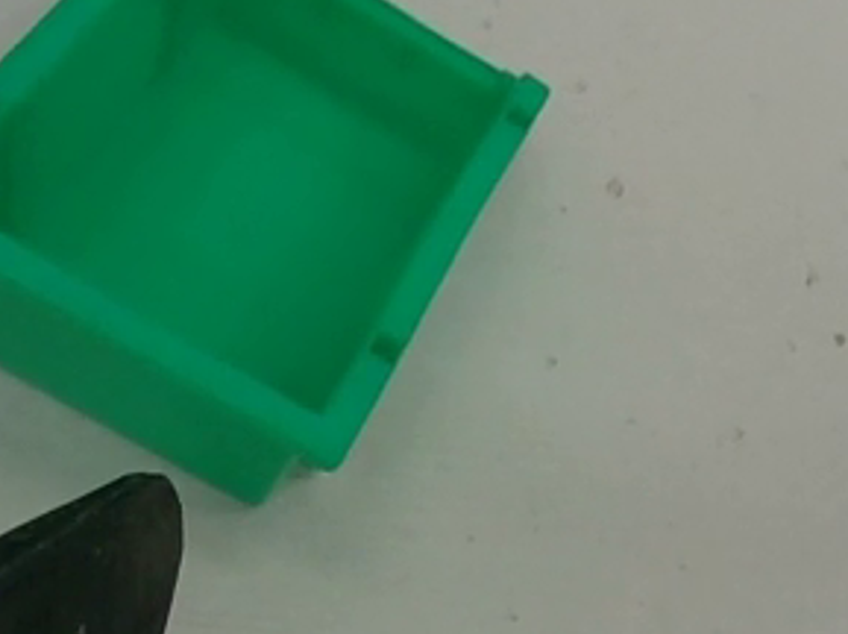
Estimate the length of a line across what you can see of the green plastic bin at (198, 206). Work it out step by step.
Real size ≈ 12.1 cm
Edge pixels: (6, 54), (417, 321)
Size in pixels = √((417 - 6)² + (321 - 54)²) = 490 px
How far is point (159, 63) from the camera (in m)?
0.37
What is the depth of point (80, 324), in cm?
26.4
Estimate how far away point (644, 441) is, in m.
0.41
